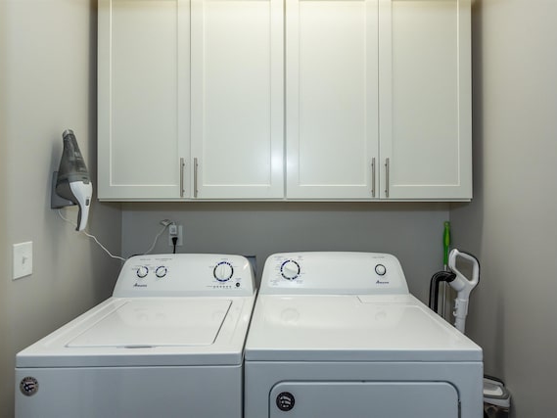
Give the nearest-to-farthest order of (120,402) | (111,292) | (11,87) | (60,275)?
(120,402) → (11,87) → (60,275) → (111,292)

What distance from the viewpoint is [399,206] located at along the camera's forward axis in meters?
1.84

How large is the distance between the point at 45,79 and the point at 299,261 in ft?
4.09

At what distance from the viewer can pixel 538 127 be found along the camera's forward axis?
3.72ft

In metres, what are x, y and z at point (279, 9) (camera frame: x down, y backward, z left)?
(-0.92, -1.46, -0.01)

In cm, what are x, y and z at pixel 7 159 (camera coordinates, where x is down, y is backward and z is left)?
(-16, -104, 86)

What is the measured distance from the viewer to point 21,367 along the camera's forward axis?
0.87 meters

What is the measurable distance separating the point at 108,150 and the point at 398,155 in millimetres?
1348

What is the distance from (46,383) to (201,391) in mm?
409

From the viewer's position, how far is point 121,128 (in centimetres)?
150

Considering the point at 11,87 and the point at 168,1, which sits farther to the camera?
the point at 168,1

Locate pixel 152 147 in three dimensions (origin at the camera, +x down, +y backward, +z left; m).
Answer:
(-0.29, -1.50, 0.58)

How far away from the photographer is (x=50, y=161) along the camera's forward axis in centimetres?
125

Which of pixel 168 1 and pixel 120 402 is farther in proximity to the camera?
pixel 168 1

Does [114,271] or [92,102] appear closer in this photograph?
[92,102]

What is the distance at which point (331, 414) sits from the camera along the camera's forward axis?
0.88 m

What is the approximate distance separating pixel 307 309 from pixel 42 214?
1.05 meters

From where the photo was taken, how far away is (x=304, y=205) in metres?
1.87

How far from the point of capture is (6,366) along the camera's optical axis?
105 cm

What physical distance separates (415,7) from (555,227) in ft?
3.67

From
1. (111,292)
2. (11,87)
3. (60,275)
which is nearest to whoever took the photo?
(11,87)

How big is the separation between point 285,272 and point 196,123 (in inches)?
31.6

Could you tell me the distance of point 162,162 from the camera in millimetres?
1501
